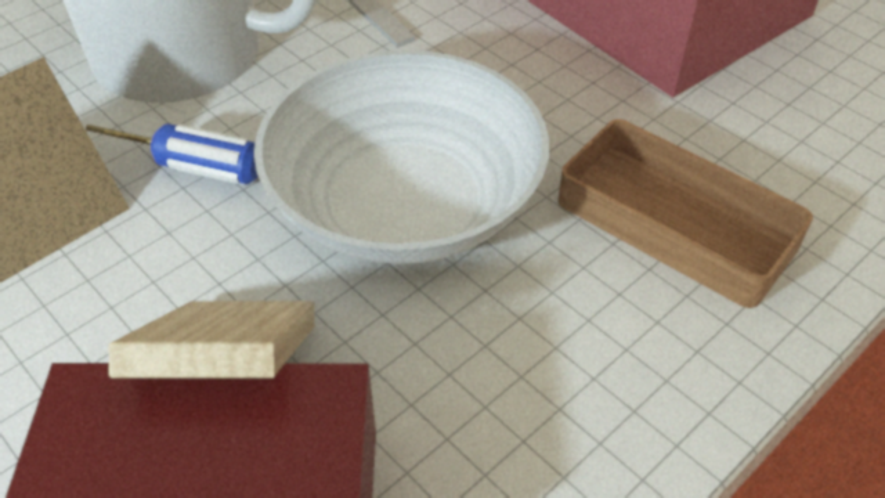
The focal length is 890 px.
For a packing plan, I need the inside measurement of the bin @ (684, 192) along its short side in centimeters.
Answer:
4.3
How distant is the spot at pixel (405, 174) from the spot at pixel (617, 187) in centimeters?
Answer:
9.3
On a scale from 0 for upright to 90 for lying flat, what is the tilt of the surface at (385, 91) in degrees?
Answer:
34
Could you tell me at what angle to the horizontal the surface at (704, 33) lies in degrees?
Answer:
90
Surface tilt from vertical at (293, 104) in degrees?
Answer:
18
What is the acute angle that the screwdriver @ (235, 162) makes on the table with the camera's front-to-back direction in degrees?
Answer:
73
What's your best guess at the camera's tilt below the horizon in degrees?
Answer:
49
